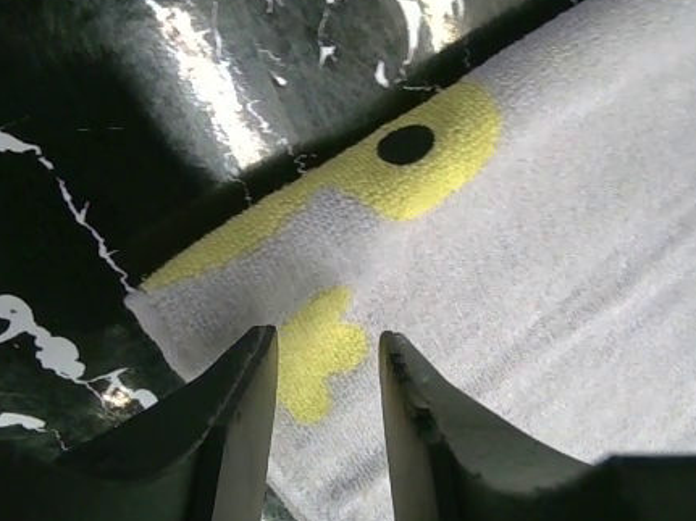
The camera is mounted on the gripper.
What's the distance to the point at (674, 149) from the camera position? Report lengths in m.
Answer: 0.206 m
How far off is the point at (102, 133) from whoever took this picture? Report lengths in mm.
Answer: 133 mm
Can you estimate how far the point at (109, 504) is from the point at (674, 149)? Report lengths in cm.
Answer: 21.0 cm
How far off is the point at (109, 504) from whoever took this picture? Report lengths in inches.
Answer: 1.7 in
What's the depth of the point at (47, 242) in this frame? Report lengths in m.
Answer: 0.137 m
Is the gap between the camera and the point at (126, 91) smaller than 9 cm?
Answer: Nope
